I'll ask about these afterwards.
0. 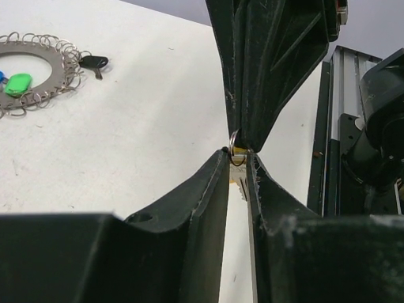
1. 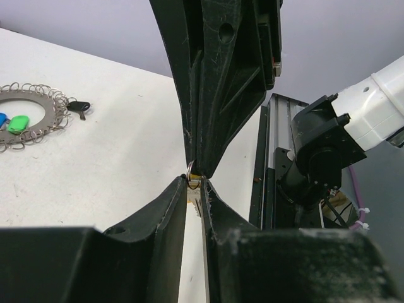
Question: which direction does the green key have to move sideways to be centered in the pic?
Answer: right

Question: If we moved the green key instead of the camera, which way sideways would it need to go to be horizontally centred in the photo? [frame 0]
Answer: right

